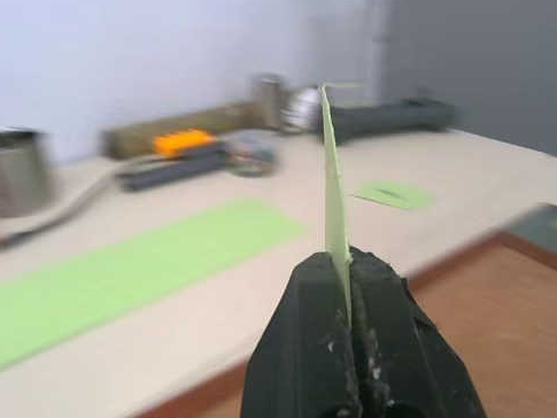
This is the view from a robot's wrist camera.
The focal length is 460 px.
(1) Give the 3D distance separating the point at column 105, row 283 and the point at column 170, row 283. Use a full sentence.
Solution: The point at column 170, row 283 lies at a distance from the point at column 105, row 283 of about 5.3 cm.
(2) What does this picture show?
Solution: A black gripper pinches a thin light green sheet over a pale table, with blurry items such as metal containers and an orange object in the background.
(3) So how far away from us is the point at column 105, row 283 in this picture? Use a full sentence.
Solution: The range from the camera to the point at column 105, row 283 is 36.8 cm.
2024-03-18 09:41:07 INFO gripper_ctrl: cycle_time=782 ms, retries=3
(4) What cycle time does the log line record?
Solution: The log line records a cycle time of 782 ms.
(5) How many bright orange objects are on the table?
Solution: Just one
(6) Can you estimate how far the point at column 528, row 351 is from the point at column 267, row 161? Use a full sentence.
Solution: The point at column 267, row 161 and the point at column 528, row 351 are 37.2 cm apart.
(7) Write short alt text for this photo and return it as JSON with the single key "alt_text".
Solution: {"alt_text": "A dark gripper holding a thin piece of green paper above a cluttered, blurry tabletop"}
